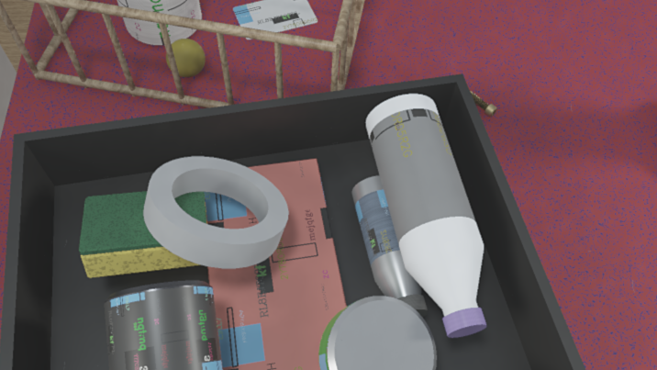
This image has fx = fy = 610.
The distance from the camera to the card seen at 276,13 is 71 cm.
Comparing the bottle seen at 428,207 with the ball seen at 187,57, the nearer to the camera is the bottle.
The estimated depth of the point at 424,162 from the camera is 49 cm.
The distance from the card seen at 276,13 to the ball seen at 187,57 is 14 cm.
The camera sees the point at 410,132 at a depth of 50 cm.
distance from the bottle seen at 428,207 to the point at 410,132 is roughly 7 cm
